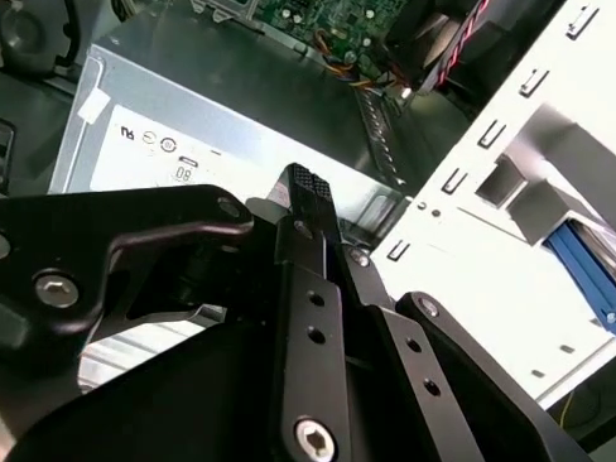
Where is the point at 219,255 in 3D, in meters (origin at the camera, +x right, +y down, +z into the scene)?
(-0.019, 0.005, 0.108)

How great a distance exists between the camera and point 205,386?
7.4cm

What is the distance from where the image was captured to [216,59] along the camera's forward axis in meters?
0.235

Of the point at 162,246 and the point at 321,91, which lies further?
the point at 321,91

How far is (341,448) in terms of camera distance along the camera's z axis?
2.58 inches

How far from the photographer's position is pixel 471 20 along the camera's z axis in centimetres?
17.1

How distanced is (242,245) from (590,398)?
1967mm

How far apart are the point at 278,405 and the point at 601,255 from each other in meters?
0.334

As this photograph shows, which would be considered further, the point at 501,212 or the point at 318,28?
the point at 501,212

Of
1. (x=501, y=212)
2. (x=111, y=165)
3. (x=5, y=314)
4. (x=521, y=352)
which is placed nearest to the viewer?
(x=5, y=314)

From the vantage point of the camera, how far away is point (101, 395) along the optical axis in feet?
0.212

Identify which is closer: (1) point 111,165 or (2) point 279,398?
(2) point 279,398

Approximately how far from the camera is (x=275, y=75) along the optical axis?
0.263 metres

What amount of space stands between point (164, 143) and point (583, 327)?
0.440 meters

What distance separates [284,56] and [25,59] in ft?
0.587

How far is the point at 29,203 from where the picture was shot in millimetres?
81

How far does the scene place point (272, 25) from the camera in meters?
0.309

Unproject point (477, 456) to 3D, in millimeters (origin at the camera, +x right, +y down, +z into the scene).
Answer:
(25, 34, 76)

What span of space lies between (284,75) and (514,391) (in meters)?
0.211

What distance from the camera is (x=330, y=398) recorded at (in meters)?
0.073

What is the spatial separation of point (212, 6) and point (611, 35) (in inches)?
10.00

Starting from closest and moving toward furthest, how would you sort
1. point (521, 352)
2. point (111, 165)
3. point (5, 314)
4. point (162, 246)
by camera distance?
point (5, 314) → point (162, 246) → point (111, 165) → point (521, 352)

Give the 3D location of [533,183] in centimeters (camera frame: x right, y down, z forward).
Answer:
(17.1, -3.6, 39.1)
